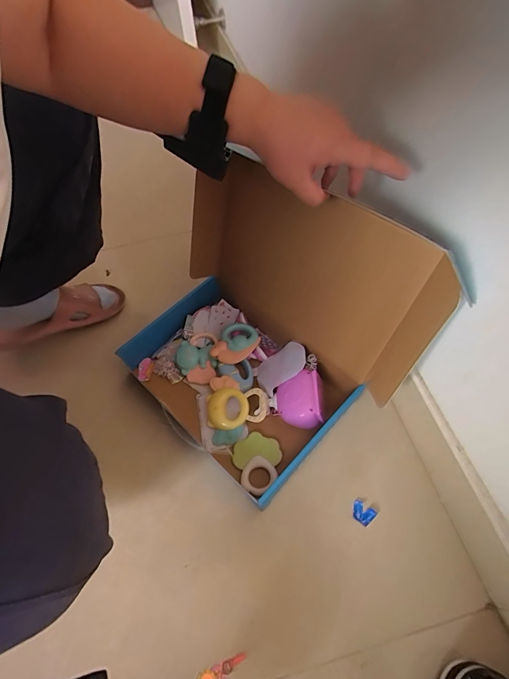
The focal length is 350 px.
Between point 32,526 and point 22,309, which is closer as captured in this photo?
point 32,526

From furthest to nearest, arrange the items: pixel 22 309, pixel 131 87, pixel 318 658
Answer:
1. pixel 22 309
2. pixel 318 658
3. pixel 131 87

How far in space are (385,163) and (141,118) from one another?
0.23m

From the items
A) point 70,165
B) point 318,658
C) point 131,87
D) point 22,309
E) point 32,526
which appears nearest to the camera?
point 32,526

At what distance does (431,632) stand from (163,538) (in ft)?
1.17

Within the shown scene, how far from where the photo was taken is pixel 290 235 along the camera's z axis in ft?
1.77

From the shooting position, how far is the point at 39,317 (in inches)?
24.11

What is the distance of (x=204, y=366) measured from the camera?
61.1 centimetres

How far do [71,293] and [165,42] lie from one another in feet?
1.61

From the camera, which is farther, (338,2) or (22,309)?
(22,309)

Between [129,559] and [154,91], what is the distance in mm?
556

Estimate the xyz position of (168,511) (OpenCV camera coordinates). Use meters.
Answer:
(-0.126, 0.254, 0.514)

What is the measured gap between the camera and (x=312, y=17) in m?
0.59

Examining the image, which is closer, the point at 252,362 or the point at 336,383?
the point at 336,383

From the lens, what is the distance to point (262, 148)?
32.5cm

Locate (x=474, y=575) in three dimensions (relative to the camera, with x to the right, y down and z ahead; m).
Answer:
(0.281, 0.302, 0.447)

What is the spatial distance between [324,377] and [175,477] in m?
0.29

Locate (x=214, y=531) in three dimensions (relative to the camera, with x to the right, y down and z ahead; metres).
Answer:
(-0.057, 0.274, 0.499)

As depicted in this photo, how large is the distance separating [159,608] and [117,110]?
573 mm

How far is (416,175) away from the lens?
39.5cm

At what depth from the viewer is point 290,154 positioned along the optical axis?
319mm

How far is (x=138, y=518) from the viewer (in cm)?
51.4

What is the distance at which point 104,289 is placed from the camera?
2.331 feet
